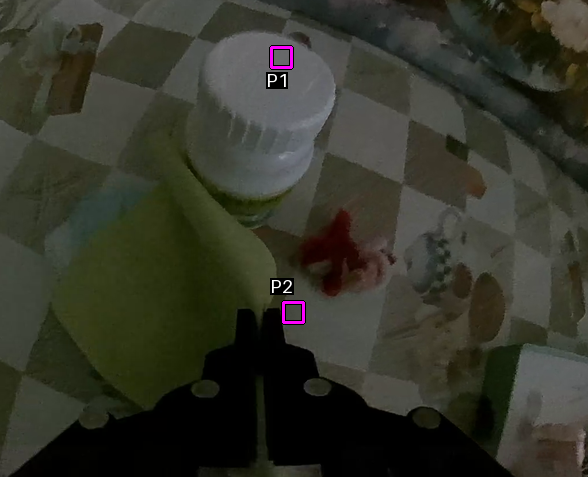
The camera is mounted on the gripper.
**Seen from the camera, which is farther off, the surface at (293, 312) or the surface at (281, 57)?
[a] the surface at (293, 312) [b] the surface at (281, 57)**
[a] the surface at (293, 312)

